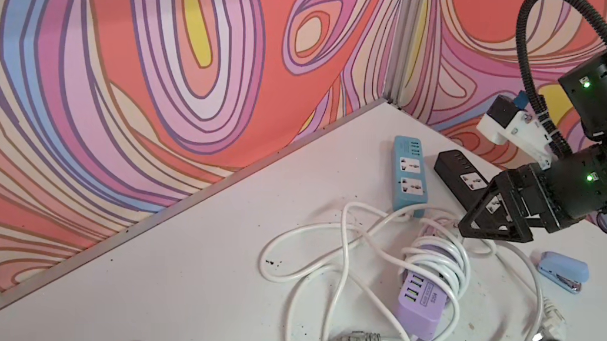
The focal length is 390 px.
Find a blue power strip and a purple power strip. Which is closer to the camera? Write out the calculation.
Blue power strip: at (411, 189), depth ≈ 63.6 cm
Purple power strip: at (419, 311), depth ≈ 42.7 cm
Comparison: 42.7 < 63.6
Closer to the camera: purple power strip
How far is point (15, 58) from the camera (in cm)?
38.3
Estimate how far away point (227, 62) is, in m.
0.570
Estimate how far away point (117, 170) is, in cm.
51.4
